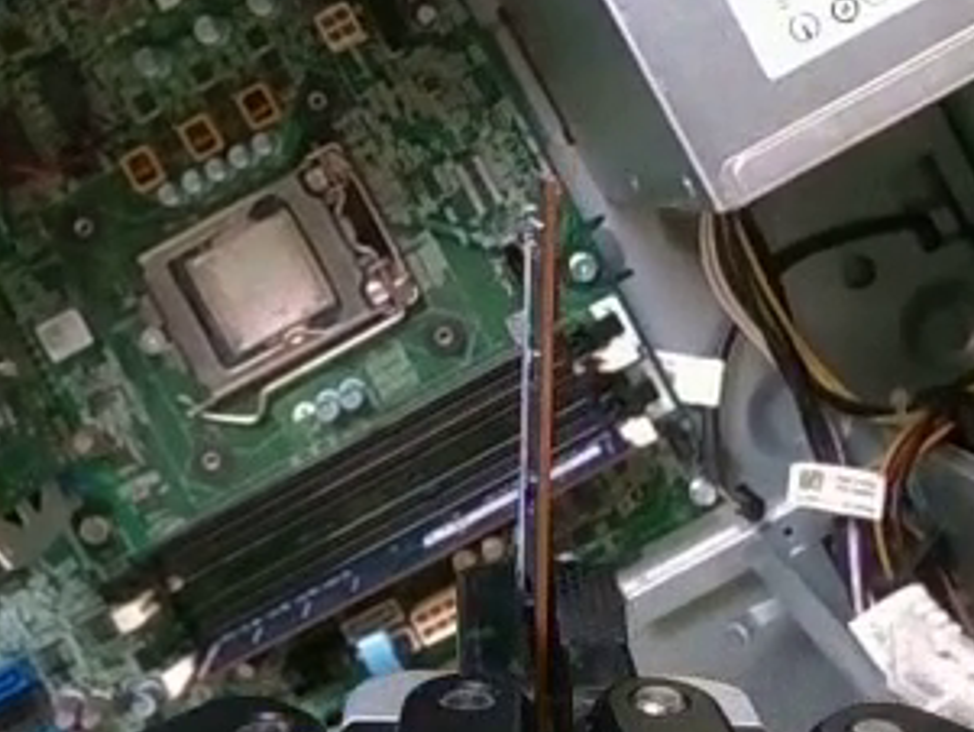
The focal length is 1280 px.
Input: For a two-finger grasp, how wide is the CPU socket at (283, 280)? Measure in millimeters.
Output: 67 millimeters.
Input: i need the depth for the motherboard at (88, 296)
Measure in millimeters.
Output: 363 millimeters.
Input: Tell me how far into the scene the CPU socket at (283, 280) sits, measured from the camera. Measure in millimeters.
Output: 357 millimeters.
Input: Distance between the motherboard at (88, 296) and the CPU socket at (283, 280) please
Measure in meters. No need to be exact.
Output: 0.06 meters.
